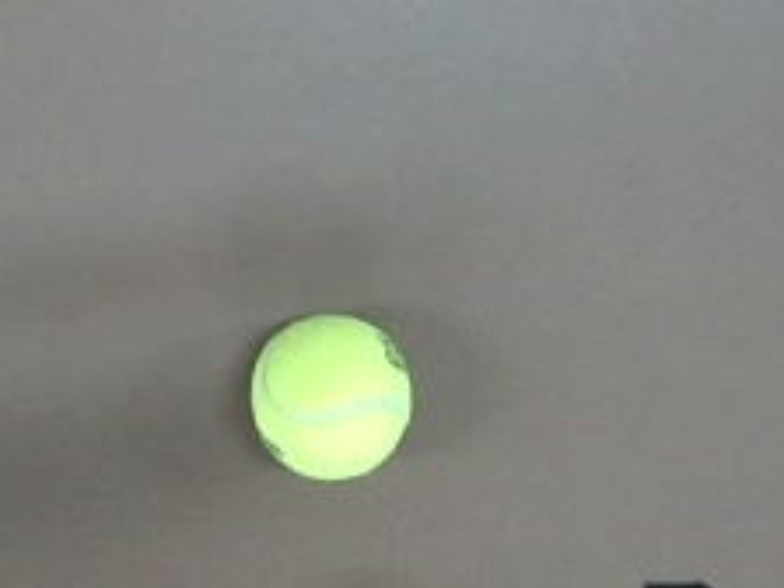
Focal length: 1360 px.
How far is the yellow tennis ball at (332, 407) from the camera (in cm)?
54.1
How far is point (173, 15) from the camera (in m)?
0.59
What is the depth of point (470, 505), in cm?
60.3
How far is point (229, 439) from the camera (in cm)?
60.0
